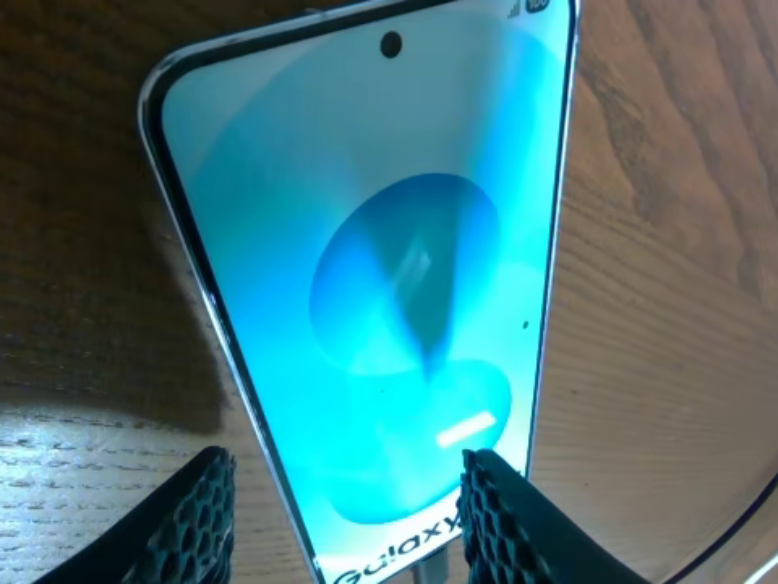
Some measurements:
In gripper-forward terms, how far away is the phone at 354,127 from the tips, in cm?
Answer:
~0.7cm
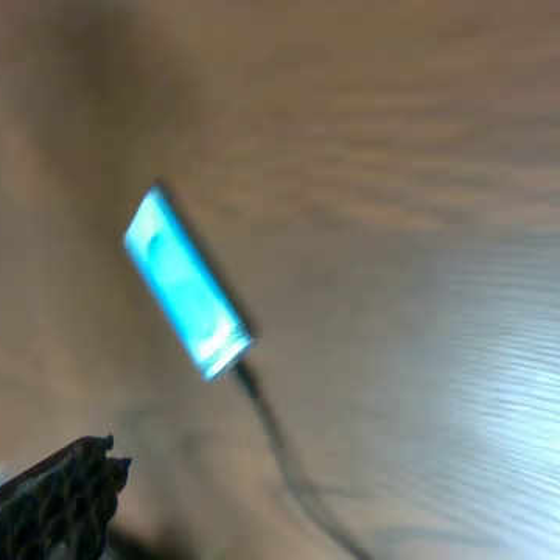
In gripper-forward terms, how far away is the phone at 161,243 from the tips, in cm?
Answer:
~29.4cm
